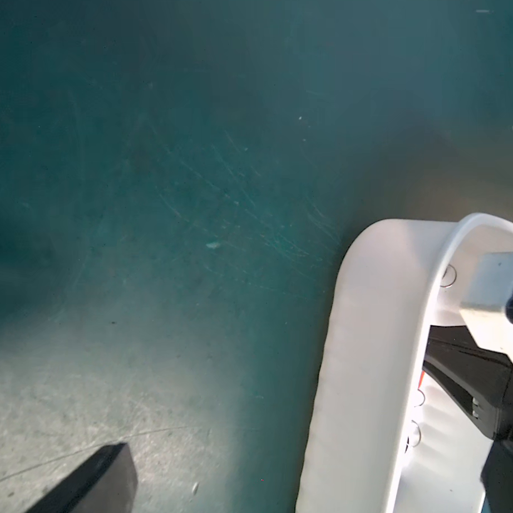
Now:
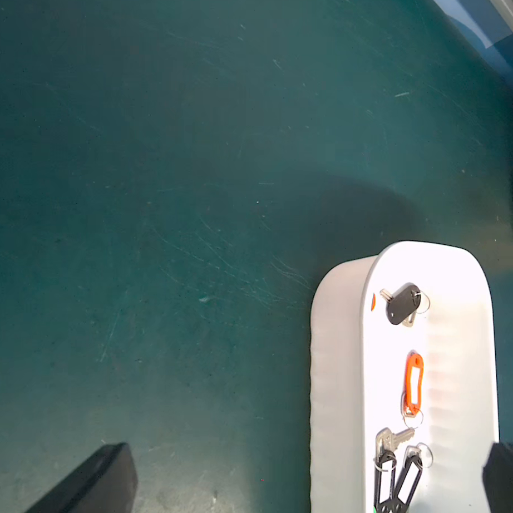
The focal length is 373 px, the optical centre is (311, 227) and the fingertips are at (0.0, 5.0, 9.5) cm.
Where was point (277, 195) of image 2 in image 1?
[325, 115]
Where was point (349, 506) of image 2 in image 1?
[357, 506]
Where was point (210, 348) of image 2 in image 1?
[212, 311]
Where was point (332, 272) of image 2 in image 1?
[374, 229]
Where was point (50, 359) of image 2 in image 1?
out of view
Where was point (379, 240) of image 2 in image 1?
[423, 195]
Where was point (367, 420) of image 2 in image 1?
[404, 422]
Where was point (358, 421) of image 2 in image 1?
[393, 423]
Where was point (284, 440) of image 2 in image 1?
[281, 422]
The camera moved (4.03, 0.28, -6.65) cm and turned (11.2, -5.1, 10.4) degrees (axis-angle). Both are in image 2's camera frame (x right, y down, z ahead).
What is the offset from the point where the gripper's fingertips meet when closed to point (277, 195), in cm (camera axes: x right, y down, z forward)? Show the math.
Match in image 1: (325, 115)
Lens distortion: small
Without the rotation = (325, 115) rotated by (-11.2, 5.1, -10.4) degrees = (344, 187)
Disparity in x = 344 − 277 = 67 px
Pixels from centre = 344 − 311 = 33 px
Depth = (focal length × move right − pixels from centre × move ahead) / disparity = (373 × 4.03 − 33 × (-6.65)) / 67 = (1503.19 − (-219.45)) / 67 = 1722.64 / 67 = 25.7 cm
Right of the camera = (x − centre x) × depth / focal length = (277 − 311) × 25.7 / 373 = -2.3 cm
Down from the camera = (y − centre y) × depth / focal length = (195 − 227) × 25.7 / 373 = -2.2 cm
From the fingertips = (right, down, depth) − fingertips = (-2.3, -2.2, 25.7) − (0.0, 5.0, 9.5) = (-2.3, -7.2, 16.2) cm
Is that point where the fingertips would close? no
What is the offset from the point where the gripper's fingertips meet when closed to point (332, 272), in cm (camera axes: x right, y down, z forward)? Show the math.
Match in image 1: (374, 229)
Lens distortion: small
Without the rotation = (374, 229) rotated by (-11.2, 5.1, -10.4) degrees = (416, 288)
Disparity in x = 416 − 332 = 84 px
Pixels from centre = 416 − 311 = 105 px
Depth = (focal length × move right − pixels from centre × move ahead) / disparity = (373 × 4.03 − 105 × (-6.65)) / 84 = (1503.19 − (-698.25)) / 84 = 2201.44 / 84 = 26.2 cm
Right of the camera ≈ 1.5 cm
Down from the camera ≈ 2.9 cm
From the fingertips = (right, down, depth) − fingertips = (1.5, 2.9, 26.2) − (0.0, 5.0, 9.5) = (1.5, -2.1, 16.7) cm
Is that point where the fingertips would close? no
